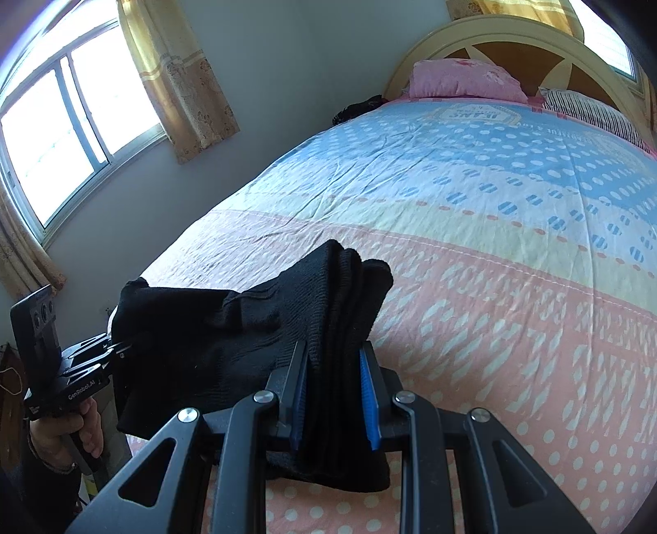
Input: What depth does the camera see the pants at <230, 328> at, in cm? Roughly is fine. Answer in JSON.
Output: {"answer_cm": 19}
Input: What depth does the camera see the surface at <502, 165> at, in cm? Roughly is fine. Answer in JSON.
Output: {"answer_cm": 34}
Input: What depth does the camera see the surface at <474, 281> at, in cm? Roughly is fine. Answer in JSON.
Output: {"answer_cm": 21}
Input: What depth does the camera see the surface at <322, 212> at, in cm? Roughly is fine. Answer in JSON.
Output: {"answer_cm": 38}
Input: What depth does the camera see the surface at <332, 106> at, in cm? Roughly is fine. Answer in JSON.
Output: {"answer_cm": 167}
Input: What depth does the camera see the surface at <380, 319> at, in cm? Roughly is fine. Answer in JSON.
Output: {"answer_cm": 22}
